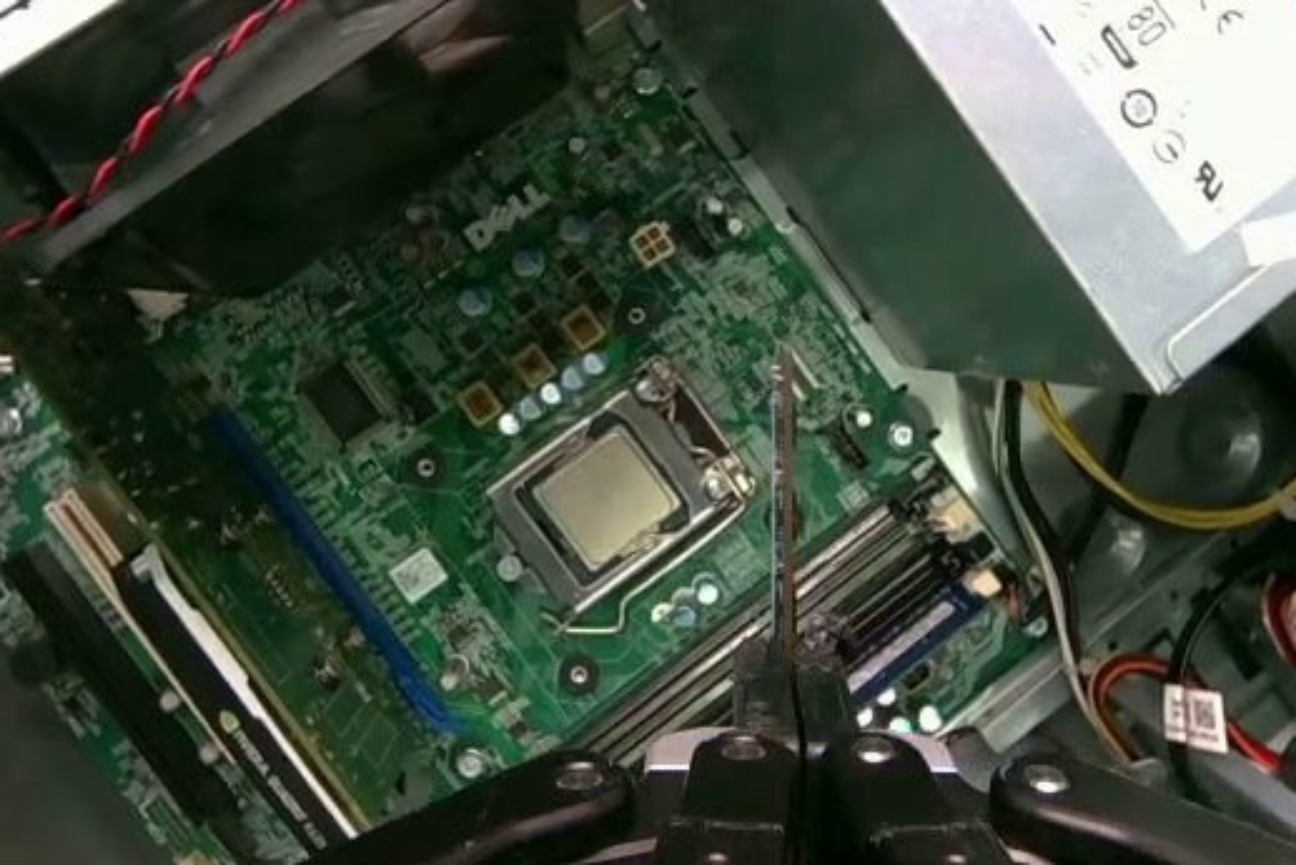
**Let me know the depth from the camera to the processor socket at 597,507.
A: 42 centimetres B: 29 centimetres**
B

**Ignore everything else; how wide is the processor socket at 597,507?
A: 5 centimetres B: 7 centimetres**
A

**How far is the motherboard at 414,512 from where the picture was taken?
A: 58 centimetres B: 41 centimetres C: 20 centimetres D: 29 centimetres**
D

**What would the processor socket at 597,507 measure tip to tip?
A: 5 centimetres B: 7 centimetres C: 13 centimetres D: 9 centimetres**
B

